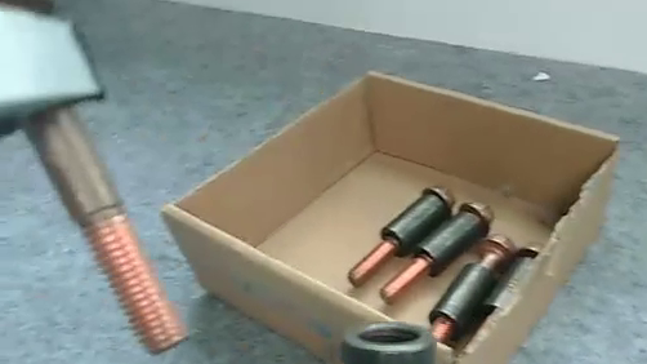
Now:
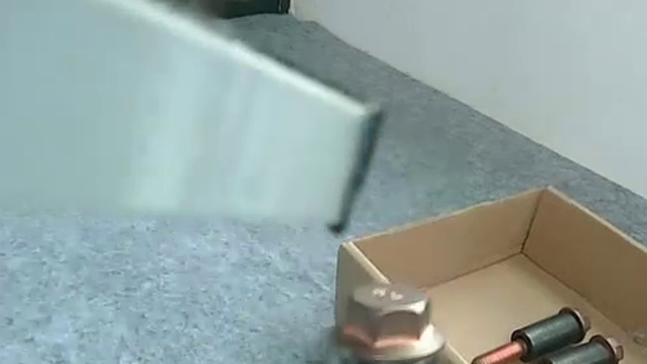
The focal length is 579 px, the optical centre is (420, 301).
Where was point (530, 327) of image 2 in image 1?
[394, 221]
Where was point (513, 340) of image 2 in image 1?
[383, 239]
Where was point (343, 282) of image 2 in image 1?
[187, 250]
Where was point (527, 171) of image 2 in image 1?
[366, 64]
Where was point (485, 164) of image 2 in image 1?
[321, 73]
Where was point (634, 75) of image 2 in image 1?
out of view
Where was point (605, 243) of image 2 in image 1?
[444, 110]
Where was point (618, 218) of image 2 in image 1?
[468, 81]
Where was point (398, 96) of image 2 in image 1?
[213, 33]
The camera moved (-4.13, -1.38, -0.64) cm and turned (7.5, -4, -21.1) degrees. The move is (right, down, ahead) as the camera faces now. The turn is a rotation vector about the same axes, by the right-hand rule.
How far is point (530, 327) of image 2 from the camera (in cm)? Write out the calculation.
Same point in image 1: (394, 221)
Lens distortion: small
Corrected for the turn = (394, 221) rotated by (-7.5, 4, 21.1) degrees = (450, 299)
Disparity in x = 450 - 530 = -80 px
Pixels from centre = 450 - 420 = 30 px
Depth = (focal length × move right - pixels from centre × move ahead) / disparity = (579 × (-4.13) - 30 × (-0.64)) / (-80) = (-2391.27 - (-19.2)) / (-80) = -2372.07 / (-80) = 29.7 cm
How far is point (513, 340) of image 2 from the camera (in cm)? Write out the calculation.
Same point in image 1: (383, 239)
Lens distortion: small
Corrected for the turn = (383, 239) rotated by (-7.5, 4, 21.1) degrees = (434, 312)
Disparity in x = 434 - 513 = -79 px
Pixels from centre = 434 - 420 = 14 px
Depth = (focal length × move right - pixels from centre × move ahead) / disparity = (579 × (-4.13) - 14 × (-0.64)) / (-79) = (-2391.27 - (-8.96)) / (-79) = -2382.31 / (-79) = 30.2 cm
